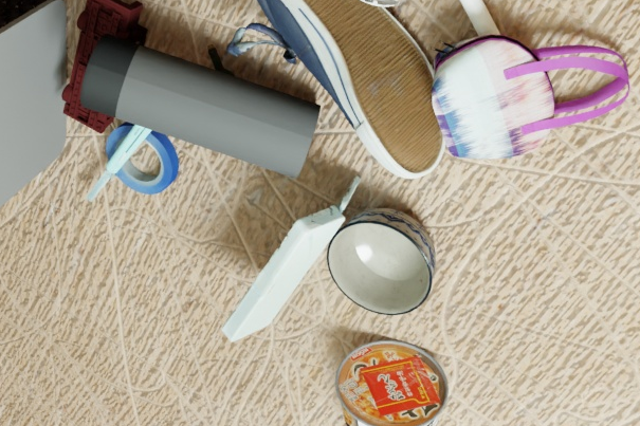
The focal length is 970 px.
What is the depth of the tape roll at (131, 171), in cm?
117.8
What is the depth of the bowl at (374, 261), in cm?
104.6
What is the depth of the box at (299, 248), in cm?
105.6
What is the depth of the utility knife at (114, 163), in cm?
117.6
